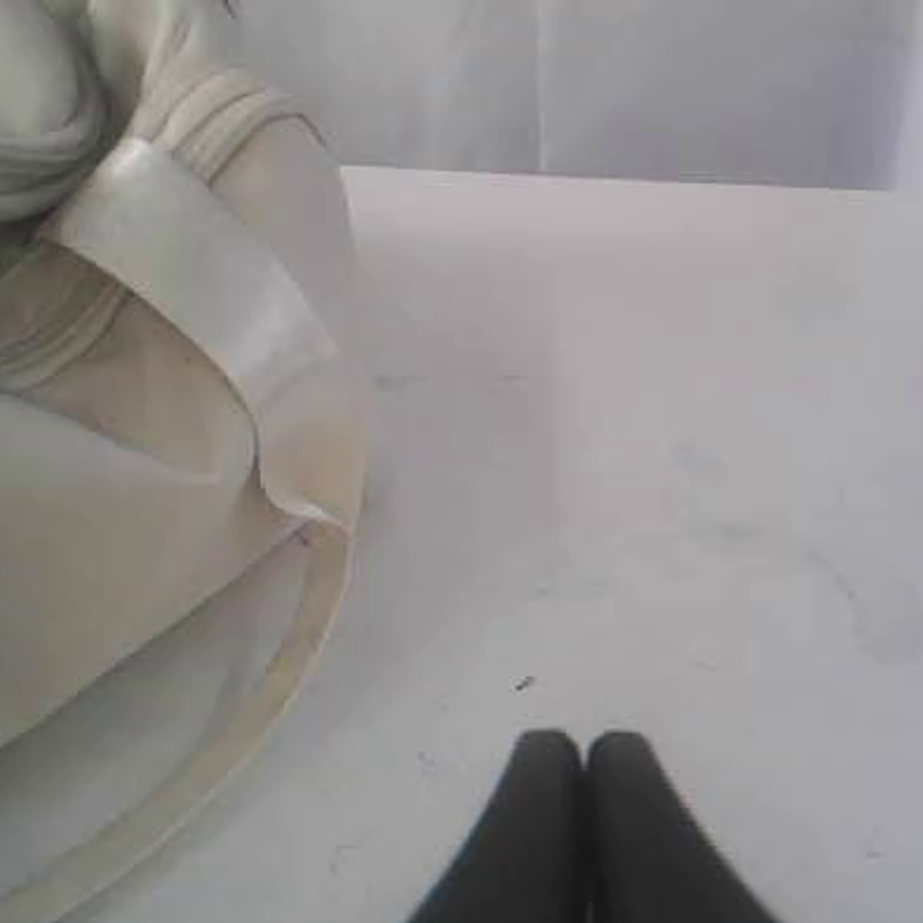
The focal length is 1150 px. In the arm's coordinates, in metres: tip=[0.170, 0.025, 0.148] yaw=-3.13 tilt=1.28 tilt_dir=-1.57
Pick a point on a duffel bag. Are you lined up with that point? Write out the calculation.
Duffel bag: at (29, 541)
Spot straight below the gripper: below the image
Gap right in the image ≈ -0.120 m
Gap up in the image ≈ 0.136 m
Image right, in the arm's axes = (cos(yaw), sin(yaw)) = (cos(-3.13), sin(-3.13)) = (-1.000, -0.012)
Image up, in the arm's axes = (-sin(yaw), cos(yaw)) = (0.012, -1.000)
Move = gap right * image right + gap up * image up = -0.120 * (-1.000, -0.012) + 0.136 * (0.012, -1.000) = (0.122, -0.135) m
Target = tip + move = (0.170, 0.025) + (0.122, -0.135) = (0.292, -0.110) m
Distance to move = sqrt(0.122^2 + (-0.135)^2) = 0.182 m
Lined up (within 0.02 m)? 0.182 >= 0.02, so no
